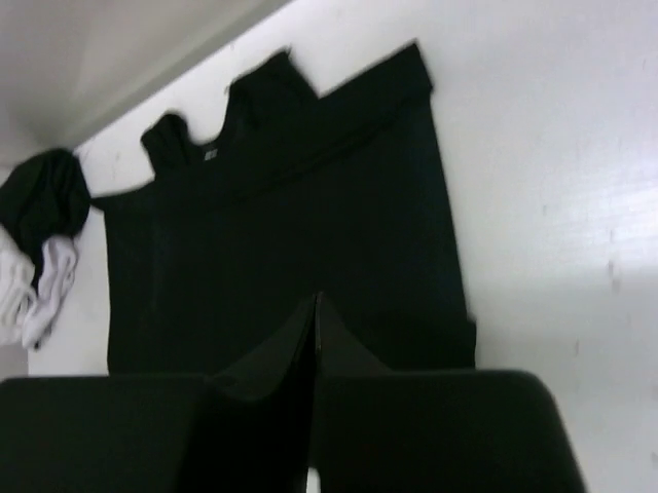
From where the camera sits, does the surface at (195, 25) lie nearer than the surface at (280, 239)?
No.

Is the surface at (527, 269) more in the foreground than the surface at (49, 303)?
Yes.

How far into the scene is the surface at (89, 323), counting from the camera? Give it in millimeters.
507

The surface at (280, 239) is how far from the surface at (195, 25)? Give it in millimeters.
238

